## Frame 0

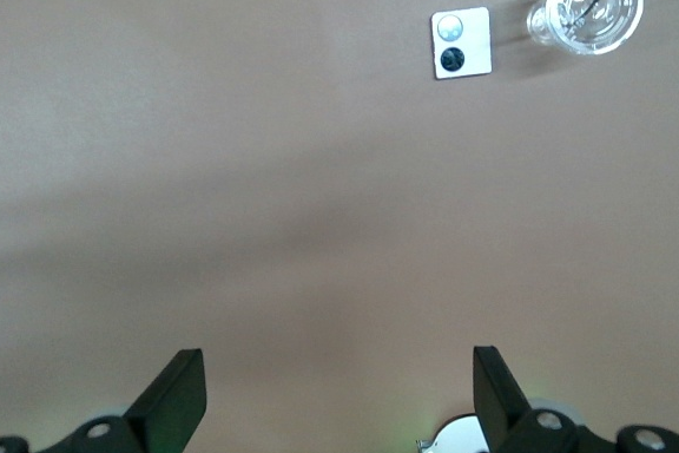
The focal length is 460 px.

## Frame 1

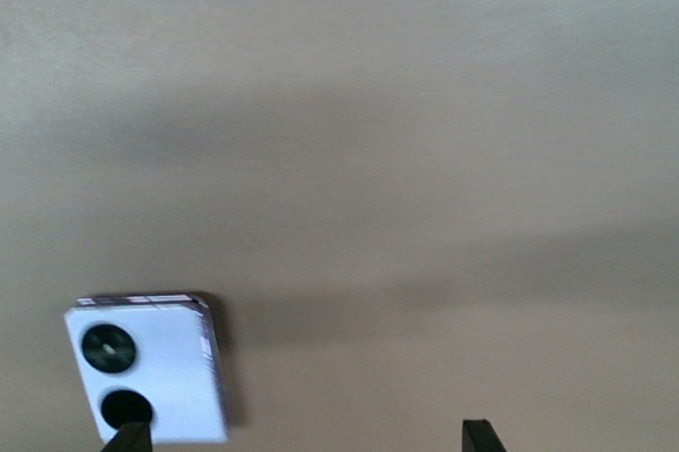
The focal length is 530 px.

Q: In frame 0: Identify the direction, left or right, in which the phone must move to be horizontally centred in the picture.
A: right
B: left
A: B
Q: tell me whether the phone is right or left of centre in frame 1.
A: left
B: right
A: A
